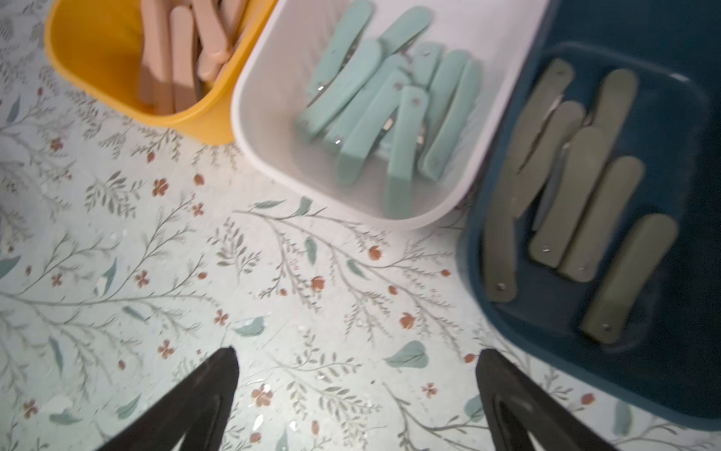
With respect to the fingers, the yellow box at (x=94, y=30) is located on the left.
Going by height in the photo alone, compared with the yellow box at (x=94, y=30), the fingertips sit lower.
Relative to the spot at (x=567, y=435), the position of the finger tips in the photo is higher.
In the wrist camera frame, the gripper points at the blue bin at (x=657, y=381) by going down.
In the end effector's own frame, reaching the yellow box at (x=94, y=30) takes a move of 23.3 cm left, 12.8 cm up and 20.2 cm forward.
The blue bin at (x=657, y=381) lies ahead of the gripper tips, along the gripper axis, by 3.6 cm.
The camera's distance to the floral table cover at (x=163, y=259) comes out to 23.2 cm.
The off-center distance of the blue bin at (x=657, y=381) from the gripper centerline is 18.3 cm right.
